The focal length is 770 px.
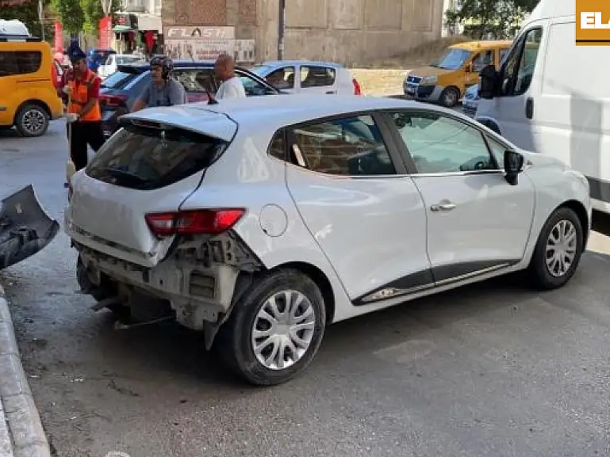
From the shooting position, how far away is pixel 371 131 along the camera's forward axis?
492cm

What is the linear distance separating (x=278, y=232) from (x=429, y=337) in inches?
61.1

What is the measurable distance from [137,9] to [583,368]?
58.4m

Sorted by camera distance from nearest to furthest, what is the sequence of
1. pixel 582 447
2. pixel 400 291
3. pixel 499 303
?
pixel 582 447
pixel 400 291
pixel 499 303

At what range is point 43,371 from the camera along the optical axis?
15.1 feet

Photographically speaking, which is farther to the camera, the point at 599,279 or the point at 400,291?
the point at 599,279

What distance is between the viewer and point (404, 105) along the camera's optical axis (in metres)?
5.19

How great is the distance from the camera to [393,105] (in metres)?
5.14

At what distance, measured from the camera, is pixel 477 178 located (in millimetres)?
5364

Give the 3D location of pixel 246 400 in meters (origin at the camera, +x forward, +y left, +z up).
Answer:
(4.24, 0.32, -0.95)

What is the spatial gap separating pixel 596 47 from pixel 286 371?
4.86 m

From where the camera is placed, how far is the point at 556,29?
7.93 m

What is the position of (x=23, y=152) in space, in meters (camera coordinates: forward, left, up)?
(13.54, 4.94, 1.34)

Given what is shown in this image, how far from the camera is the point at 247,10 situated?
42.5m

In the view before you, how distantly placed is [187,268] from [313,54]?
1642 inches

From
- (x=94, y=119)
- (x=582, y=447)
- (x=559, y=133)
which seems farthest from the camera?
(x=94, y=119)

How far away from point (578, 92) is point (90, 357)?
5.34m

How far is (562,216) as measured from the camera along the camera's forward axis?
238 inches

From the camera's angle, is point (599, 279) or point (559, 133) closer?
point (599, 279)

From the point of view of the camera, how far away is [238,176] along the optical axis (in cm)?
426

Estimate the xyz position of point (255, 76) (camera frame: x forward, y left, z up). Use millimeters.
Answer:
(12657, 811, 2514)

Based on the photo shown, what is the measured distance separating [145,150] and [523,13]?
118 ft

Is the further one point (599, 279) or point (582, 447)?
point (599, 279)
